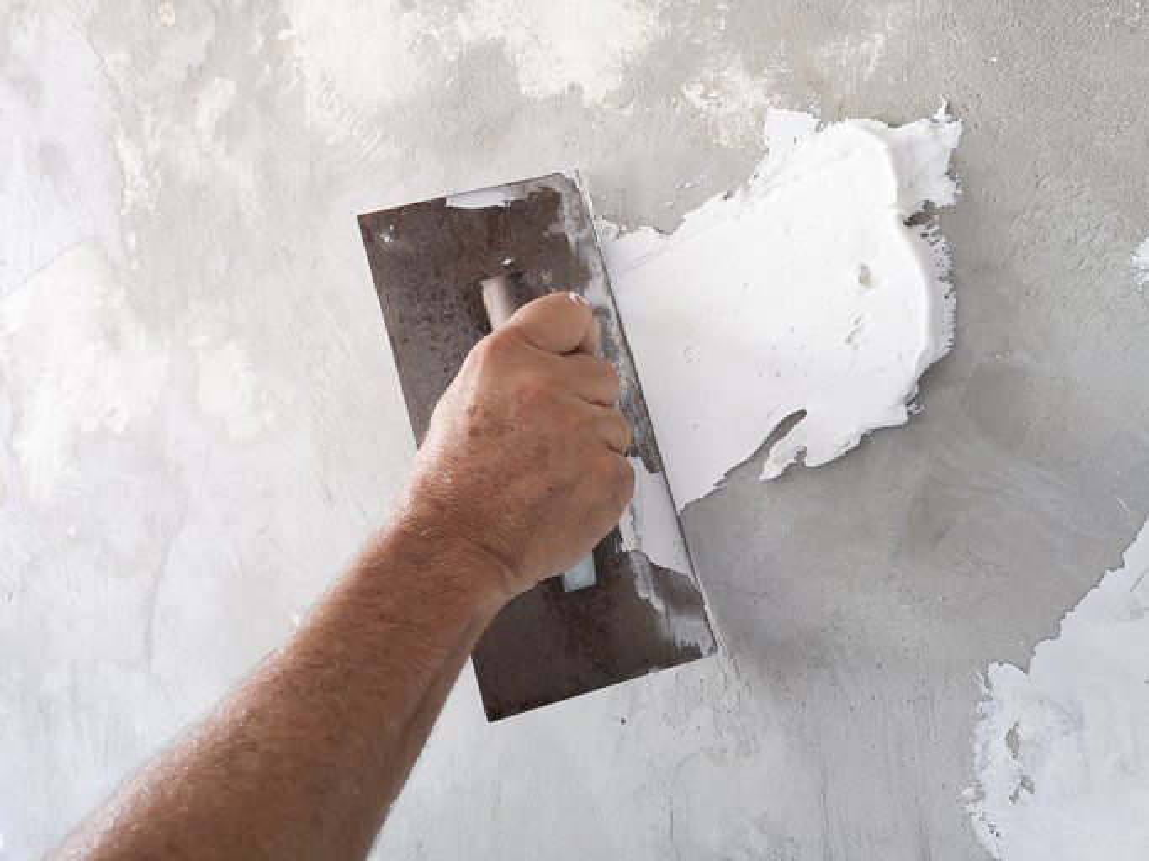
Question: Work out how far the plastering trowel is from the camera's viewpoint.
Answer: 74.4 centimetres.

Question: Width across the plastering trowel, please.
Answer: 11.9 centimetres.

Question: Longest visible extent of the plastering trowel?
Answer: 26.9 centimetres.

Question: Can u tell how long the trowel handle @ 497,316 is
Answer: 16.4 centimetres.

